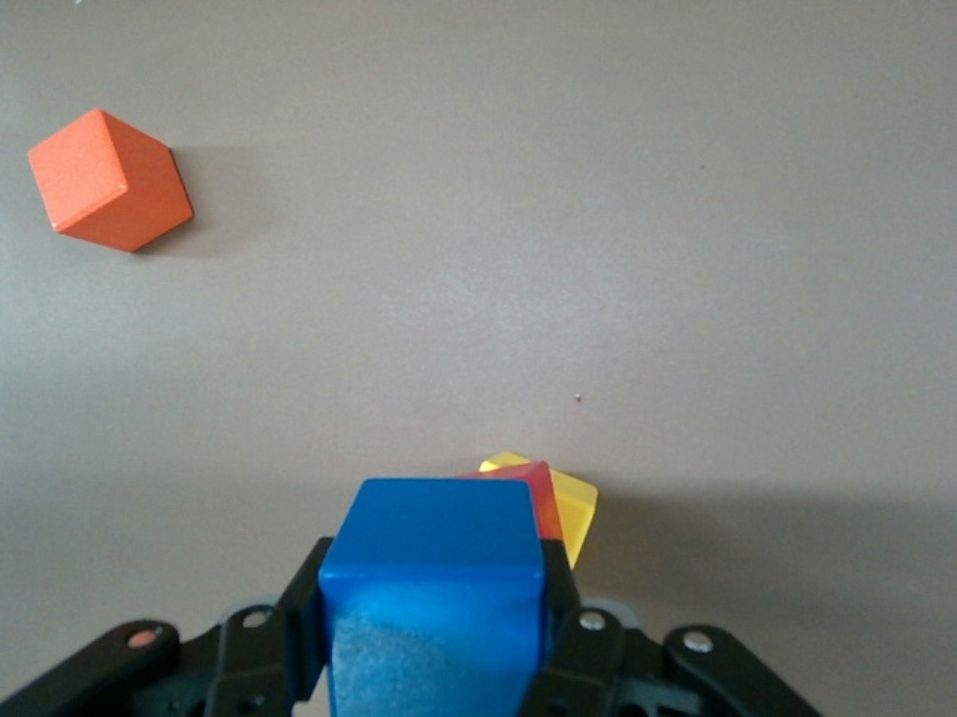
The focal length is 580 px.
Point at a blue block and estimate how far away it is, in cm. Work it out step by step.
Pixel: (434, 568)
Endpoints: (323, 597), (542, 597)
Span in pixels = 542 − 323 = 219 px
True span ≈ 4.7 cm
Distance from the camera = focal length × true span / span in pixels = 580 × 4.7 / 219 = 12.4 cm
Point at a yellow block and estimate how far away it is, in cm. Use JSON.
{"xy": [576, 496], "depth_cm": 25.5}
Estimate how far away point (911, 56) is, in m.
0.259
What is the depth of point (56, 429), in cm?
35.1
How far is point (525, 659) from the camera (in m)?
0.126
